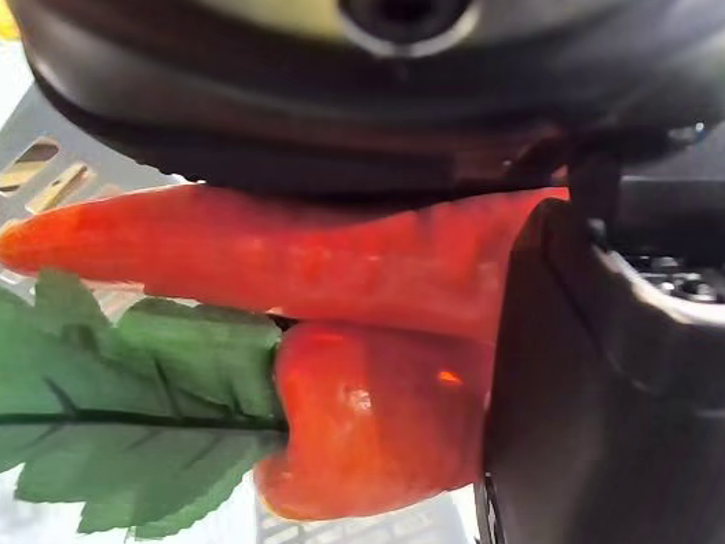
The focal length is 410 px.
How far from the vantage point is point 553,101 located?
0.160 feet

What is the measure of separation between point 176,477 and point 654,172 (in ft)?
0.33

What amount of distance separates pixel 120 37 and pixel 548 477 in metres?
0.08

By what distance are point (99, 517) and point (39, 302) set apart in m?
0.04

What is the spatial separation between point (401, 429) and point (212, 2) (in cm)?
7.2

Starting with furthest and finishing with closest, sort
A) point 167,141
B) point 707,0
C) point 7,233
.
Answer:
point 7,233 > point 167,141 > point 707,0

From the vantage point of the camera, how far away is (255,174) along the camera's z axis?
0.229ft

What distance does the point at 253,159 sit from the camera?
6.5 centimetres

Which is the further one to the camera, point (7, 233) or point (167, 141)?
point (7, 233)

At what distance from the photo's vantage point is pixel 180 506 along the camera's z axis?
8.5cm

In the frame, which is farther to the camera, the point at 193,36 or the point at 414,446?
the point at 414,446

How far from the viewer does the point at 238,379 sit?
0.281 feet

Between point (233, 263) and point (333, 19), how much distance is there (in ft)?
0.16

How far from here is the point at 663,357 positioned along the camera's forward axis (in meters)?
0.04

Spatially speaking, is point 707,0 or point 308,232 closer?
point 707,0

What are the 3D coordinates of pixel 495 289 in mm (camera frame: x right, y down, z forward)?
(24, 3, 71)

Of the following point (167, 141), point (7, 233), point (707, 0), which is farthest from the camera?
point (7, 233)

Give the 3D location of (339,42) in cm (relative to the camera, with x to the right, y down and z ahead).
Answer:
(-0.2, -2.5, 4.7)

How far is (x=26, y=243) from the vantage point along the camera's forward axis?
0.300ft

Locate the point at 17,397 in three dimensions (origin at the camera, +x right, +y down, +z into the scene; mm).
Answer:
(-64, 24, 83)

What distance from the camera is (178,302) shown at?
91mm

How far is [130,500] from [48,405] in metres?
0.02

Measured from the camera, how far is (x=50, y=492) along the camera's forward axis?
8.4cm
